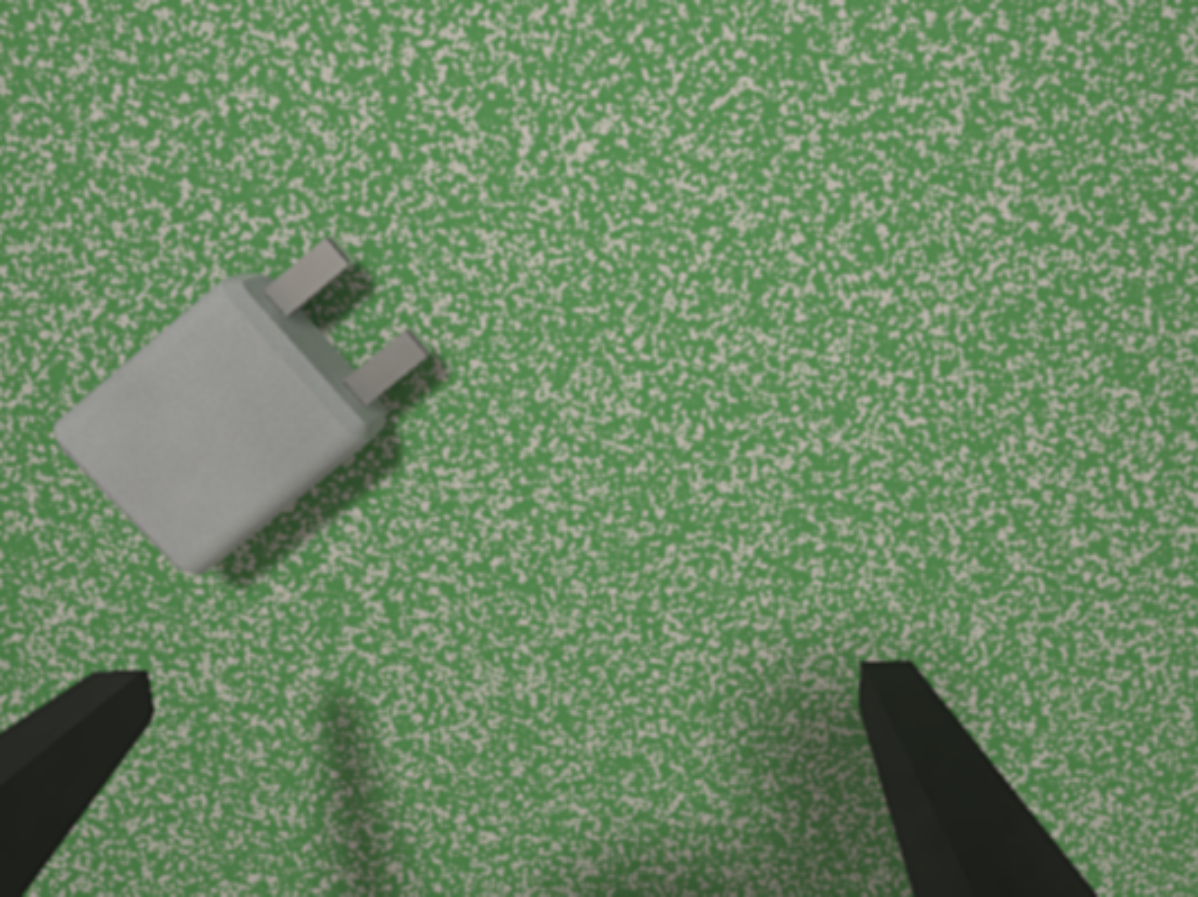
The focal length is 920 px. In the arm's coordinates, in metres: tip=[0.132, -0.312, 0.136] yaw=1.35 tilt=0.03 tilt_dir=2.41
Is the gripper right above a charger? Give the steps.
Charger: pixel (232, 412)
Going straight down, the gripper lands at: (550, 519)
Gap right in the image ≈ -0.055 m
Gap up in the image ≈ 0.029 m
Image right, in the arm's axes = (cos(yaw), sin(yaw)) = (cos(1.35), sin(1.35)) = (0.219, 0.976)
Image up, in the arm's axes = (-sin(yaw), cos(yaw)) = (-0.976, 0.219)
Move = gap right * image right + gap up * image up = -0.055 * (0.219, 0.976) + 0.029 * (-0.976, 0.219) = (-0.040, -0.047) m
Target = tip + move = (0.132, -0.312) + (-0.040, -0.047) = (0.092, -0.359) m
Distance to move = sqrt((-0.040)^2 + (-0.047)^2) = 0.062 m
Lined up (within 0.02 m)? 0.062 >= 0.02, so no
